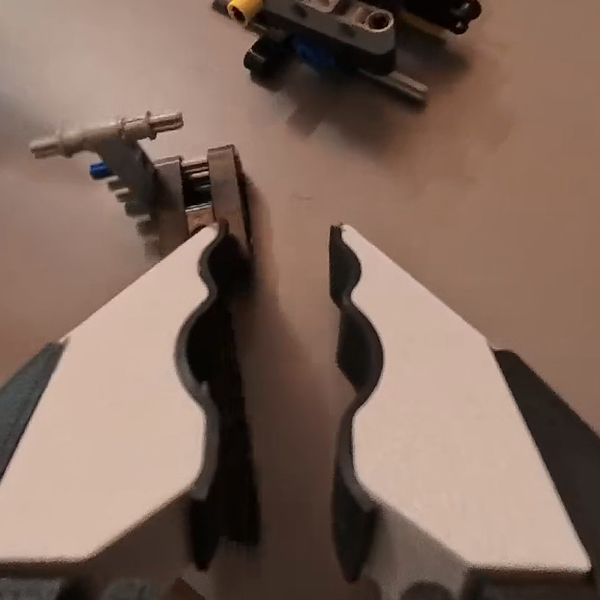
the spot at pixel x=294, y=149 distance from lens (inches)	7.1
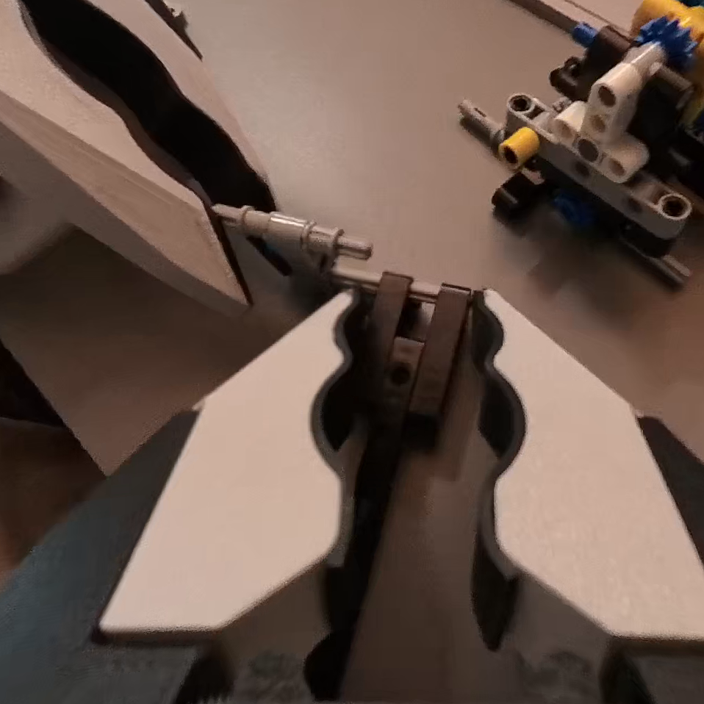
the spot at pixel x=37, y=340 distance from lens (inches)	7.1
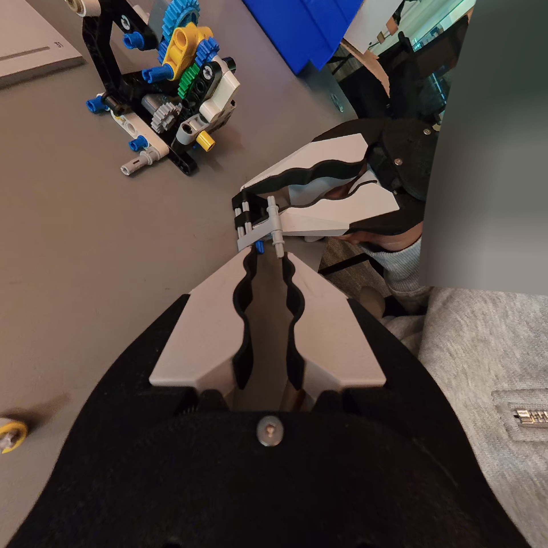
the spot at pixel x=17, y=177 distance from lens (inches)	3.7
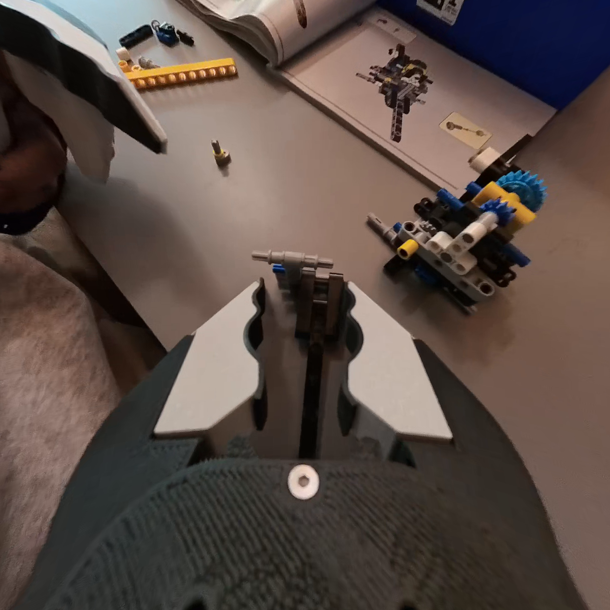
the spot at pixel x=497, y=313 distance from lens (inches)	6.1
